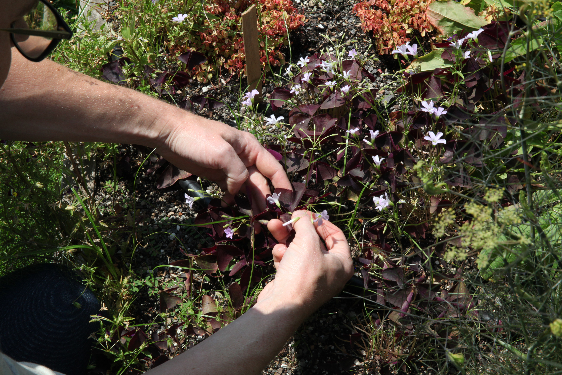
Q1. Quick check: how far is the large green leaf at (429, 62) from the wooden plant stake at (252, 49)?
1) 69.5 centimeters
2) 41.7 centimeters
3) 115.9 centimeters
4) 25.0 centimeters
A1. 4)

Q2. Depth of the large green leaf at (429, 62) from the viewer?
1) 34.1 centimeters
2) 66.8 centimeters
3) 17.4 centimeters
A2. 2)

Q3. Looking at this photo, what's the depth of the wooden plant stake at (252, 49)?
1) 31.8 centimeters
2) 15.8 centimeters
3) 63.8 centimeters
A3. 3)

Q4. Please report the distance between the lens and the surface at (194, 44).
1) 124.5 centimeters
2) 76.2 centimeters
A4. 2)

Q5. What is the depth value of the surface at (92, 59)?
1) 19.8 centimeters
2) 75.7 centimeters
3) 38.7 centimeters
4) 147.9 centimeters
A5. 2)

Q6. Find the depth of the surface at (386, 62).
1) 73.6 centimeters
2) 40.8 centimeters
3) 22.6 centimeters
A6. 1)

Q7. how about the surface at (89, 64), is it farther than 200 centimeters from the camera
1) No
2) Yes
A7. 1)

